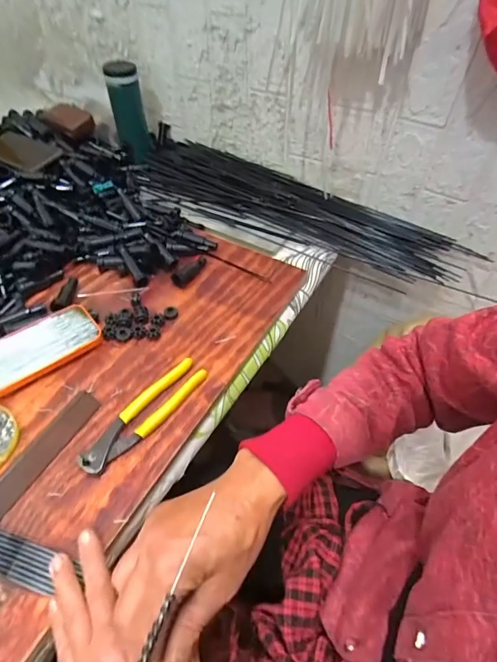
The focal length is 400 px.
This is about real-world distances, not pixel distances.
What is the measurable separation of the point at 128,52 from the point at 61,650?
96.0cm

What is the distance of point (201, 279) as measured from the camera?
23.68 inches

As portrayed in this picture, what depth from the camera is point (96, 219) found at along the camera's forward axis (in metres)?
0.66

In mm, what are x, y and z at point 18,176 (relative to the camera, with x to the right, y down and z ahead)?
(-401, -269, 695)

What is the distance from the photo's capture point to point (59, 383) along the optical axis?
0.48m

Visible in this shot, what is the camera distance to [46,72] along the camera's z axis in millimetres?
944

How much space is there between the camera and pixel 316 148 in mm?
732

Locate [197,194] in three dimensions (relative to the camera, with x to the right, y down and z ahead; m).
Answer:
(-0.098, -0.261, 0.758)

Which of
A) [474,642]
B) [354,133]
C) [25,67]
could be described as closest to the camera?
[474,642]

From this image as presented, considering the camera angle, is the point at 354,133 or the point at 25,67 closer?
the point at 354,133

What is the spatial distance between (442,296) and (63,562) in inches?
30.28

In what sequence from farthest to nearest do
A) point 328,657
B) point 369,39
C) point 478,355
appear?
point 369,39
point 328,657
point 478,355

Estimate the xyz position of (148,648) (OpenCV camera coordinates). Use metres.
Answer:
(-0.040, 0.127, 0.160)

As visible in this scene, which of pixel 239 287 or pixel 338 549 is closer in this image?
pixel 338 549

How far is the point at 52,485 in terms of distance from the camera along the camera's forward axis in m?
0.40

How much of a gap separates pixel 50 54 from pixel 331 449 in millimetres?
1060

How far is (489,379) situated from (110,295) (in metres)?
0.48

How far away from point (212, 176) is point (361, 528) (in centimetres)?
63.7

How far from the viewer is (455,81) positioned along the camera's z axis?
55.8 centimetres

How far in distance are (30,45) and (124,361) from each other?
87.6 cm

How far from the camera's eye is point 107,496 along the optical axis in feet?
1.29

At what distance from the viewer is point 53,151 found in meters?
0.79

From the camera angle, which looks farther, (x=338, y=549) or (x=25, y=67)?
(x=25, y=67)
